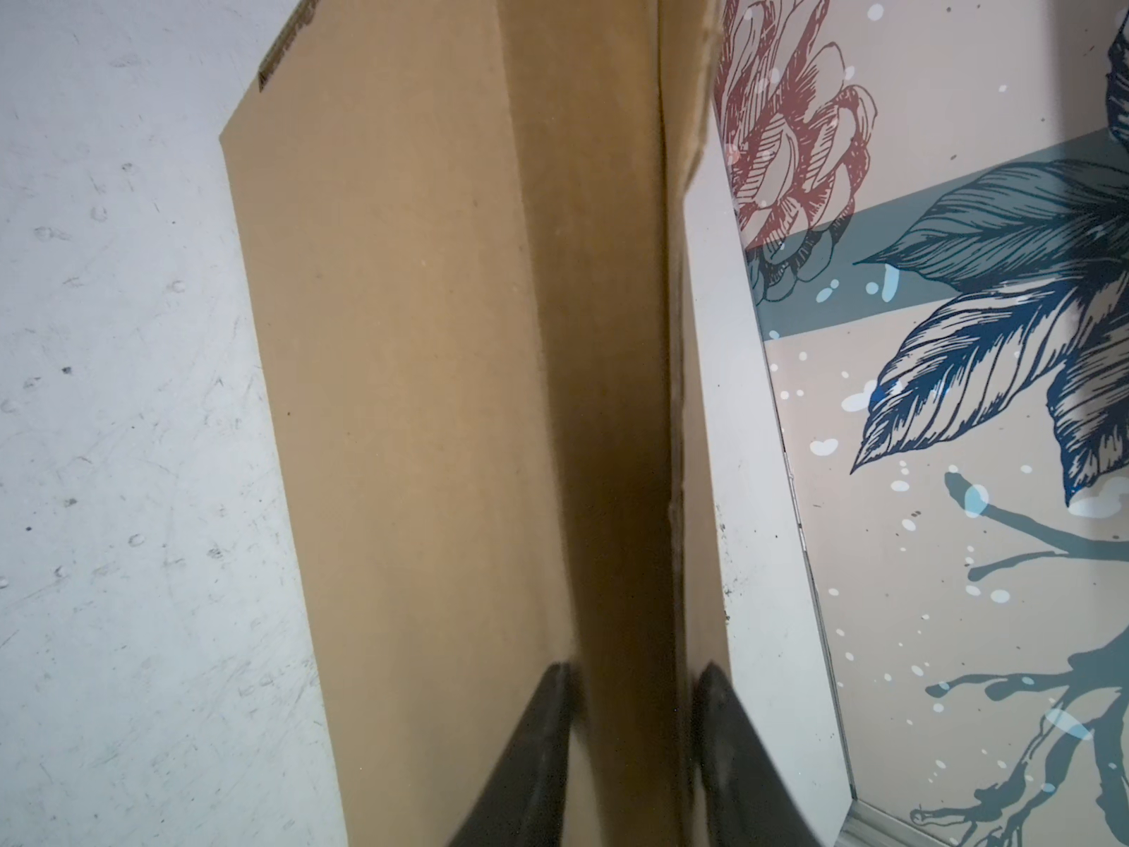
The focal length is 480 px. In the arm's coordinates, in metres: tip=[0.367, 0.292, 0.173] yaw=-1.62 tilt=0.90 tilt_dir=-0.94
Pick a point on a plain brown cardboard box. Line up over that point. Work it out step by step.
Plain brown cardboard box: at (460, 148)
Where the gripper would land: (629, 688)
Offset right in the image ≈ -0.027 m
Offset up in the image ≈ 0.100 m
Image right, in the arm's axes = (cos(yaw), sin(yaw)) = (cos(-1.62), sin(-1.62)) = (-0.049, -0.999)
Image up, in the arm's axes = (-sin(yaw), cos(yaw)) = (0.999, -0.049)
Move = offset right × image right + offset up × image up = -0.027 × (-0.049, -0.999) + 0.100 × (0.999, -0.049) = (0.101, 0.022) m
Goal = tip + move = (0.367, 0.292) + (0.101, 0.022) = (0.468, 0.314) m
Length of the move = √(0.101² + 0.022²) = 0.103 m
Lined up before moving (within 0.02 m)? 0.103 ≥ 0.02, so no
